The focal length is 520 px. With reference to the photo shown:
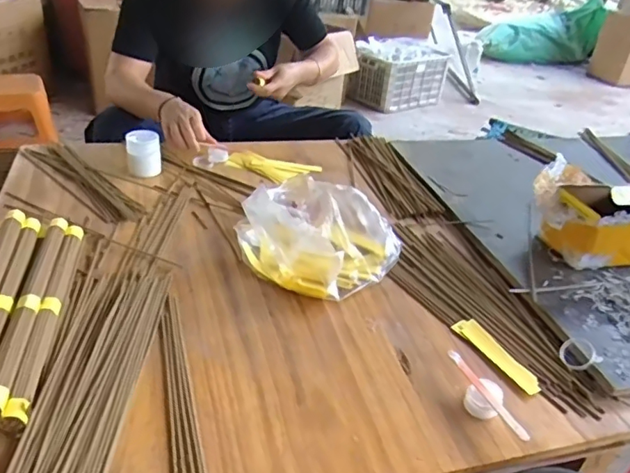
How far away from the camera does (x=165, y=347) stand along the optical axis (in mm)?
581

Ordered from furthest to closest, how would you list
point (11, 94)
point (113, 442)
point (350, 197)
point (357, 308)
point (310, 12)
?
point (11, 94)
point (310, 12)
point (350, 197)
point (357, 308)
point (113, 442)

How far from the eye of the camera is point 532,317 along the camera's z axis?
2.235ft

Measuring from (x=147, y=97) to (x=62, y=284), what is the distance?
0.598 metres

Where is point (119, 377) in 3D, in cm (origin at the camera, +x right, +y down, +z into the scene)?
(-20.1, 14.5, 54.0)

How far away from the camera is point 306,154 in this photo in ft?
3.435

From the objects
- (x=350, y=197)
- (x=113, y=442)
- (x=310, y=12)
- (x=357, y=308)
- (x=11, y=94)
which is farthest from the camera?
(x=11, y=94)

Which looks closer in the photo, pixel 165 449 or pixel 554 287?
pixel 165 449

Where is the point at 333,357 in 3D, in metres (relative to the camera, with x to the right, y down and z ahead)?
(0.021, 0.138, 0.601)

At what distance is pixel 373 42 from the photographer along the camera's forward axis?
2586mm

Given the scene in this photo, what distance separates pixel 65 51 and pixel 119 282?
1947 mm

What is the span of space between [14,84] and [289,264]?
5.331ft

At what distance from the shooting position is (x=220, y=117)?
4.285 ft

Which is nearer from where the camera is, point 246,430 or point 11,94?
point 246,430

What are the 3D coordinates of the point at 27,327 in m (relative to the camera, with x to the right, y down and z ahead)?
(-0.303, 0.096, 0.554)

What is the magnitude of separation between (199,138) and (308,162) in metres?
0.212

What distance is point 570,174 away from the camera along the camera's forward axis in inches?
33.59

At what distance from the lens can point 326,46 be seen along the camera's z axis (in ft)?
4.092

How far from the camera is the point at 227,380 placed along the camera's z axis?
557 millimetres

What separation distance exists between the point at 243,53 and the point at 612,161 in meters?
0.844

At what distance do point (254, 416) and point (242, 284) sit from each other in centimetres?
20.9

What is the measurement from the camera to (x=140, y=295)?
641 mm

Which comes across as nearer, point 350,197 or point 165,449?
point 165,449
